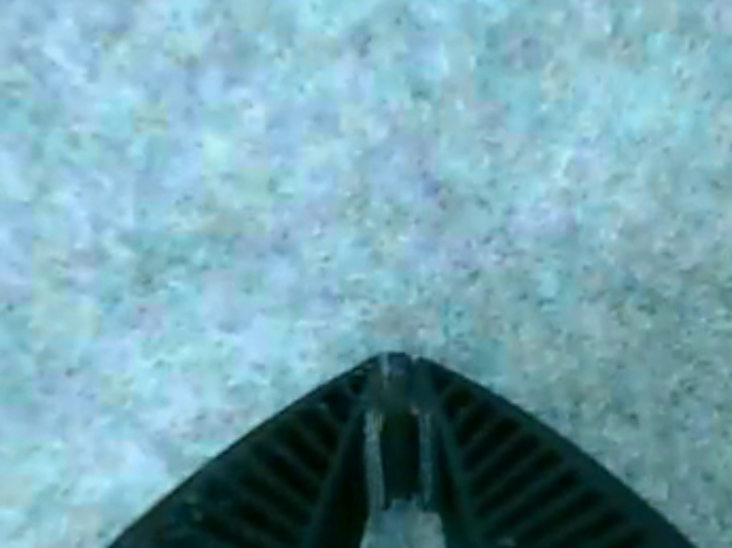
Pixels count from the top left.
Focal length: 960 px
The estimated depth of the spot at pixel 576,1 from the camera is 10.5 cm.
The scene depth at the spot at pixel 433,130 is 10.9 cm.
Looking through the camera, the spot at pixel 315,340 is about 11.5 cm away.
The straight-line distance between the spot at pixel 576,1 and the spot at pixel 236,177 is 4.3 cm.
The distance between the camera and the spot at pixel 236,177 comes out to 11.0 cm.
